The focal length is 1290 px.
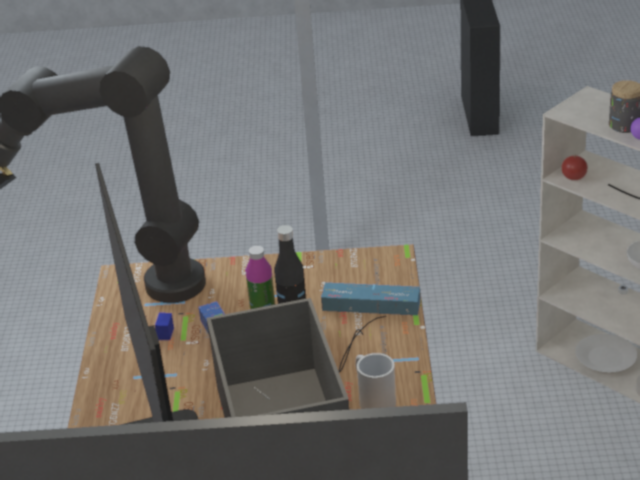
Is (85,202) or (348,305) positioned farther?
(85,202)

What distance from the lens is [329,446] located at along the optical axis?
1881mm

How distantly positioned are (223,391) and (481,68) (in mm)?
2696

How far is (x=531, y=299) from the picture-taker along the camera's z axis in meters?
4.013

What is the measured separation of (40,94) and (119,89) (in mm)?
240

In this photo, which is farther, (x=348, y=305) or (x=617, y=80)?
(x=617, y=80)

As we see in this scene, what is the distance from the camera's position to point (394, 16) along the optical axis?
5.809 meters

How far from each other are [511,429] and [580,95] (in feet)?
3.038

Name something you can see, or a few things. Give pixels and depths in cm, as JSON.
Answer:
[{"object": "mug", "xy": [376, 381], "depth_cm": 235.4}, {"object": "box", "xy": [371, 298], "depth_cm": 264.2}]

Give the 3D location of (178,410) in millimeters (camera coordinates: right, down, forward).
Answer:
(-267, 322, 2437)

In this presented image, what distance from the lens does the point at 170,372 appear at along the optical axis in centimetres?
254.7

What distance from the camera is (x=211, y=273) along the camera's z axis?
2817 millimetres

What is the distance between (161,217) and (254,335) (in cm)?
36.3

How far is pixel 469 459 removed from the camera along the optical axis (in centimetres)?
345.2

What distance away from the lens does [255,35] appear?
5.744 metres

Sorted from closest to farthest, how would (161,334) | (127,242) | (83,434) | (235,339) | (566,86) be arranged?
(83,434)
(235,339)
(161,334)
(127,242)
(566,86)

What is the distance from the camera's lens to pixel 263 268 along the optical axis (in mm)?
2610

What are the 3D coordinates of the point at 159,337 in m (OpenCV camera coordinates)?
(-0.327, 0.199, 2.630)
